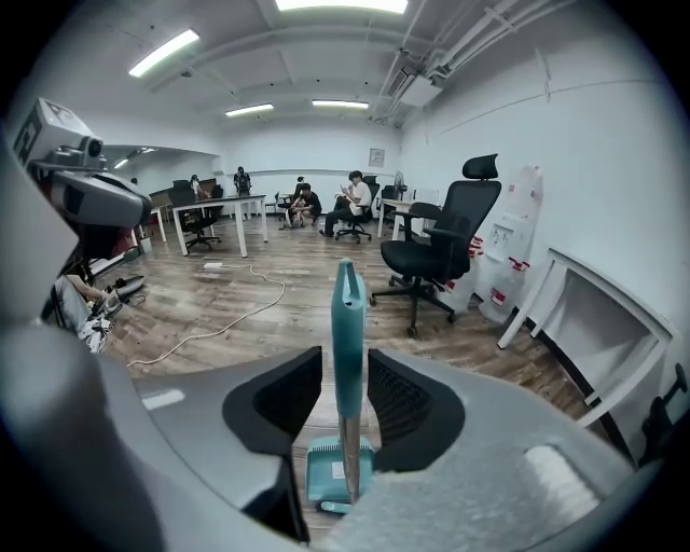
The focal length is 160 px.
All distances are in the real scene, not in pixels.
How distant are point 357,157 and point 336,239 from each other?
3172 mm

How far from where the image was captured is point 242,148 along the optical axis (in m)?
3.878

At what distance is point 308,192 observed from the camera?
3417 mm

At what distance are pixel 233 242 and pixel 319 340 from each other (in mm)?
2516

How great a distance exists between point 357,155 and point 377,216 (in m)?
1.964

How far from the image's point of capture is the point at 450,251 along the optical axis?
0.777m

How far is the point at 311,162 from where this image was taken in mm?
4262

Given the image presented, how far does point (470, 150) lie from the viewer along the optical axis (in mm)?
1573

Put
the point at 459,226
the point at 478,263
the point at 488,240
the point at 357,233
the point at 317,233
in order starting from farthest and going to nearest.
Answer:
the point at 317,233, the point at 357,233, the point at 488,240, the point at 478,263, the point at 459,226

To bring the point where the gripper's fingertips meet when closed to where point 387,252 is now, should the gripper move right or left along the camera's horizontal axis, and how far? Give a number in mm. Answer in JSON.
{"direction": "right", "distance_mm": 303}

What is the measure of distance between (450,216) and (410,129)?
4016 millimetres

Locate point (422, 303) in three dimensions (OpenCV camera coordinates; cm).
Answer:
(66.9, 26.8, 131.6)

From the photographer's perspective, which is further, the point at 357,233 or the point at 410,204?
the point at 357,233

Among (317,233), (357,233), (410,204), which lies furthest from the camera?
(317,233)

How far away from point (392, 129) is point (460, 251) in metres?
5.073

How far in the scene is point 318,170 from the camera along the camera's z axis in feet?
14.447

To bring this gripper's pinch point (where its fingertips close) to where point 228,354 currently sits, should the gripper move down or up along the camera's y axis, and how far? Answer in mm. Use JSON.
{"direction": "down", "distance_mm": 414}

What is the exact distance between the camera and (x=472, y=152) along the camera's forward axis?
5.081 ft

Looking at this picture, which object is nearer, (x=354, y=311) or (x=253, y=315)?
(x=354, y=311)

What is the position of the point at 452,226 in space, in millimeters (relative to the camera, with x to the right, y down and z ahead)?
(768, -325, 1017)

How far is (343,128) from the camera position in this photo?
3805 millimetres

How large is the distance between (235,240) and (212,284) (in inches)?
59.19

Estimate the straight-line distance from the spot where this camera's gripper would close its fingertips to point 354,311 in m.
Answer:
0.030

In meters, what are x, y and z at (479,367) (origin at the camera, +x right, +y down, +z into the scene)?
(0.818, 0.576, 0.740)

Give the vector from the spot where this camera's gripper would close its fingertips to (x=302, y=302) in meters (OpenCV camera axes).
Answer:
(-0.324, 0.183, 1.142)

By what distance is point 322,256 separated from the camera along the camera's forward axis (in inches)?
83.42

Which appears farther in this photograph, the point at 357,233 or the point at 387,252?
the point at 357,233
